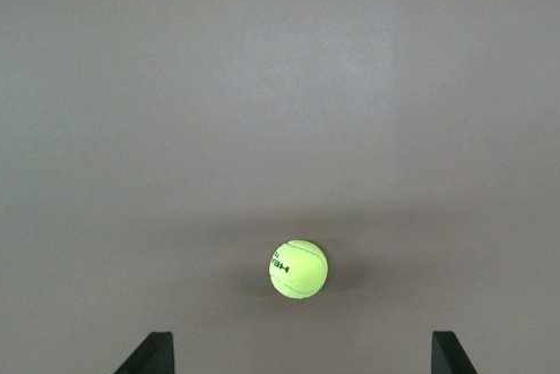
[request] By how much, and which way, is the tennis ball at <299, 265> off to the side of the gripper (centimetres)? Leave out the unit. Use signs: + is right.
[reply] -2.5
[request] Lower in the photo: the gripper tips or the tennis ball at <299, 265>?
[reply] the gripper tips
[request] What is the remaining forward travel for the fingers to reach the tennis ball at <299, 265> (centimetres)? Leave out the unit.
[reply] 30.6
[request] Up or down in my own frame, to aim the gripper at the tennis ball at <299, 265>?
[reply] down
